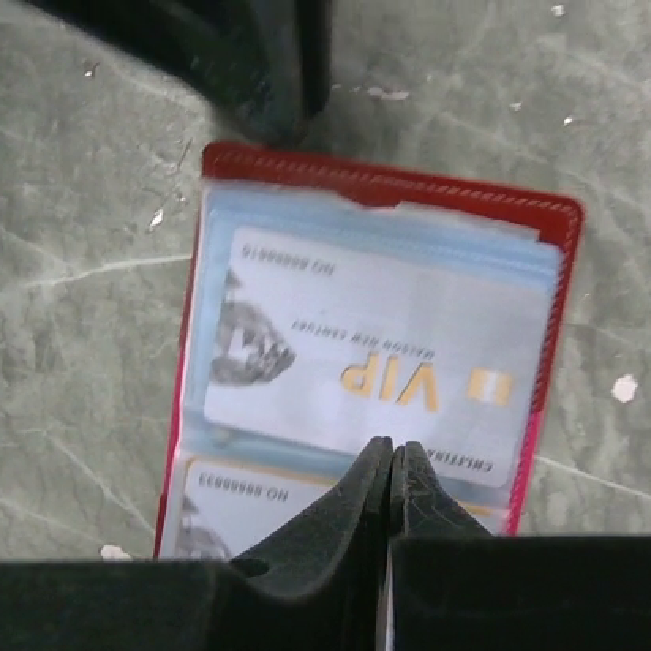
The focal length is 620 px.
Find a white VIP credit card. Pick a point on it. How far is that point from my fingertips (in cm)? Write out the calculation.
Where the fingertips would meet: at (406, 445), depth: about 14.9 cm
White VIP credit card: at (346, 346), depth: about 16.4 cm
Ahead = object depth - fingertip depth = 16.4 - 14.9 = 1.5 cm
Right of the fingertips: about -1.6 cm
Down from the fingertips: about -2.4 cm
Total distance = sqrt(ahead^2 + right^2 + down^2) = sqrt(1.5^2 + (-1.6)^2 + (-2.4)^2) = 3.3 cm
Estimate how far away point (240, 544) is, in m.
0.171
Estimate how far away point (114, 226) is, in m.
0.176
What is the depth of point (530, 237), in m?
0.167
